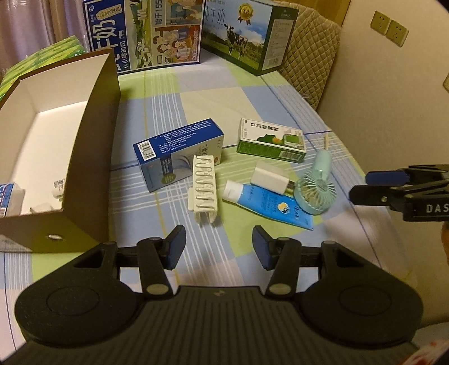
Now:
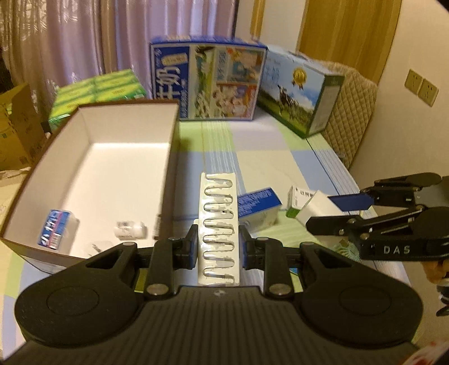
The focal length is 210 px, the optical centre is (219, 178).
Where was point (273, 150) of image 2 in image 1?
[221, 88]
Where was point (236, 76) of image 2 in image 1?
[175, 19]
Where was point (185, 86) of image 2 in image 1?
[122, 37]
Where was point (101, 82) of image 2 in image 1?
[44, 52]
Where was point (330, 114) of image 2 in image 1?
[285, 51]
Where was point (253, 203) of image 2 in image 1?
[189, 135]
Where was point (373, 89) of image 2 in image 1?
[336, 30]
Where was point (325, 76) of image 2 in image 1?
[273, 7]
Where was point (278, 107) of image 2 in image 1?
[227, 47]
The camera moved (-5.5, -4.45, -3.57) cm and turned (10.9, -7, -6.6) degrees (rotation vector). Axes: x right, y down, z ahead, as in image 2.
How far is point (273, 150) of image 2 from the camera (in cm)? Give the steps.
Match in image 1: (221, 88)
Lens distortion: too large to triangulate
Estimated depth ≈ 51.7 cm
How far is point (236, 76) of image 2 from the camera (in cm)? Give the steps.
Match in image 1: (175, 19)
Lens distortion: too large to triangulate
Estimated depth ≈ 48.7 cm
